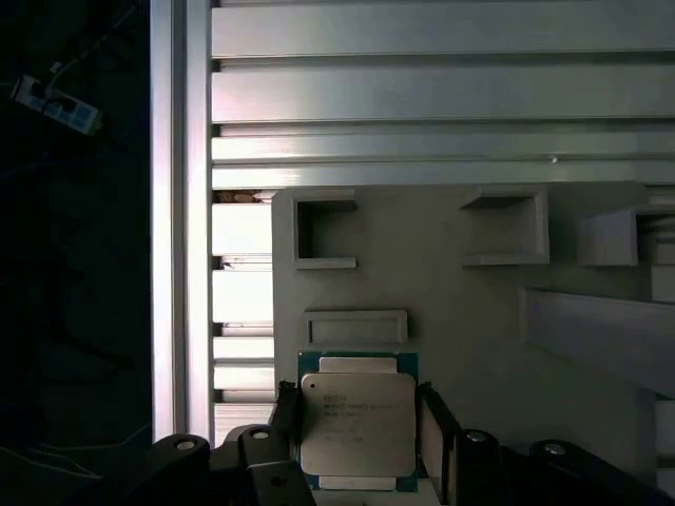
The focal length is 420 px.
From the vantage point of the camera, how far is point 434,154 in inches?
9.72

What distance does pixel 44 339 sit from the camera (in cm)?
108.7

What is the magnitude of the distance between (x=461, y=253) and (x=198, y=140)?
0.169m

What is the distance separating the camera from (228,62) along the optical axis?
0.827ft

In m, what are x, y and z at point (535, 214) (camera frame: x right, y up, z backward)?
(0.097, 0.023, -0.202)

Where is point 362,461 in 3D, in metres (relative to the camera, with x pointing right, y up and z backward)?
(0.010, -0.073, -0.151)

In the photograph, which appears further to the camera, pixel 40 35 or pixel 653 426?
pixel 40 35

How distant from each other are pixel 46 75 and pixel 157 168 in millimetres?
1161

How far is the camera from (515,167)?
245mm

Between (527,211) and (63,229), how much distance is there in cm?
119.2

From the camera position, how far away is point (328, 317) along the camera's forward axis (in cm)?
23.0

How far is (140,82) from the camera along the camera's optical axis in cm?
109.7

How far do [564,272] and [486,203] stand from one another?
64 millimetres

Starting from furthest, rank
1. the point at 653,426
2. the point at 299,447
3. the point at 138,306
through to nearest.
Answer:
the point at 138,306 → the point at 653,426 → the point at 299,447

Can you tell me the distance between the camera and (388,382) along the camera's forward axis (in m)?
0.152

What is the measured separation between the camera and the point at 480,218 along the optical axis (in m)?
0.239

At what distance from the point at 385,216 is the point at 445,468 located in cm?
15.2

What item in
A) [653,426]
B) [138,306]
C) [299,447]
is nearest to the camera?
[299,447]

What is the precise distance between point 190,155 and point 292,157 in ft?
0.204

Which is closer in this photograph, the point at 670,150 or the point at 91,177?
the point at 670,150

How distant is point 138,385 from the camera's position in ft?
3.546

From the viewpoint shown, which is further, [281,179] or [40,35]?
[40,35]

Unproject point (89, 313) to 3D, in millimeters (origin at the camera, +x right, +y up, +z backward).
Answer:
(-643, -138, -1083)
